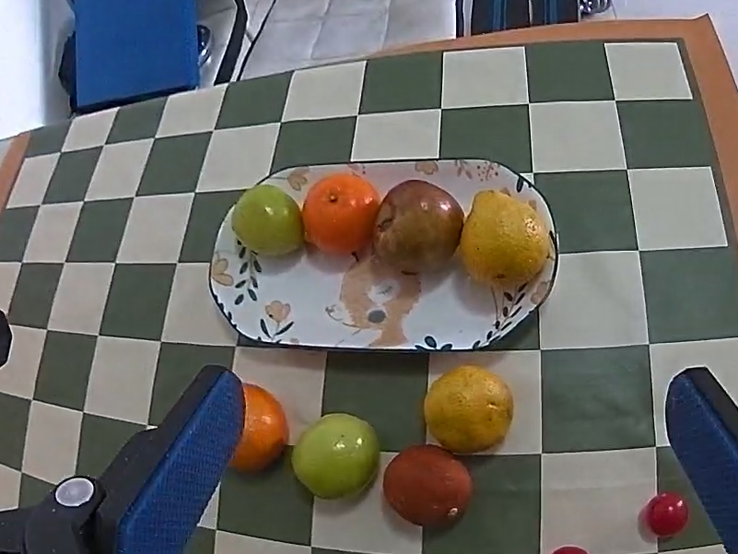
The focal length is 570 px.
i need the depth for the yellow-orange citrus at (469, 406)
Measure in millimetres. No need to be exact. Answer: 338
Could you tell me whether the yellow-orange citrus at (469, 406) would fit into a gap 100 mm wide? (yes/no) Answer: yes
Judging by the image, how wide do you think the dark reddish apple at (416, 225) is in millimetres? No need to be exact. Answer: 62
What distance is there between the dark reddish apple at (416, 225) and the yellow-orange citrus at (469, 406) in millimetres? No need to be exact. Answer: 127
Depth estimate for the oval plate at (310, 317), please. Measure in millimetres. No need to be exact. Answer: 426
In this picture, how far from the camera is the reddish-brown fruit at (427, 484) in millimetres? No need to be exact. Answer: 319
How far is the yellow citrus at (504, 237) from me, looking through this camera in millimetres? No need to be exact. Answer: 371
